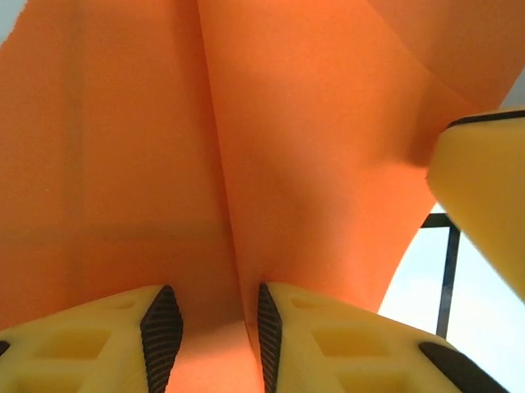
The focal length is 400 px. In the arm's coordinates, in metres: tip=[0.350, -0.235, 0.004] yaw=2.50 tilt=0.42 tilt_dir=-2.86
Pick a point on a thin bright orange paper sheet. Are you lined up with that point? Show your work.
Thin bright orange paper sheet: pixel (213, 103)
Going straight down, the gripper lands at: (212, 299)
Error right in the picture ≈ -0.001 m
Error up in the picture ≈ 0.046 m
Picture right, in the arm's axes = (cos(yaw), sin(yaw)) = (cos(2.50), sin(2.50)) = (-0.801, 0.598)
Picture up, in the arm's axes = (-sin(yaw), cos(yaw)) = (-0.598, -0.801)
Move = error right × picture right + error up × picture up = -0.001 × (-0.801, 0.598) + 0.046 × (-0.598, -0.801) = (-0.027, -0.037) m
Target = tip + move = (0.350, -0.235) + (-0.027, -0.037) = (0.323, -0.272) m
Distance to move = √((-0.027)² + (-0.037)²) = 0.046 m
Lined up (within 0.02 m)? 0.046 ≥ 0.02, so no
